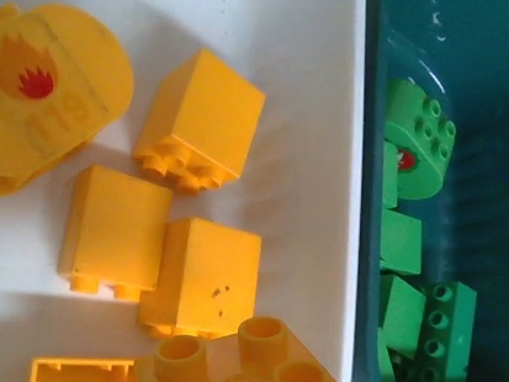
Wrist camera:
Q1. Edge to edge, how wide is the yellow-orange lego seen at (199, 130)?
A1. 4.0 centimetres

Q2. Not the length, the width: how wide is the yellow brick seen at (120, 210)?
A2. 3.3 centimetres

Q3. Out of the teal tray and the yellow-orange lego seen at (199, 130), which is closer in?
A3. The yellow-orange lego

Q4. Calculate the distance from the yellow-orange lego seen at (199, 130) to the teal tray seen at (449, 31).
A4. 19.4 centimetres

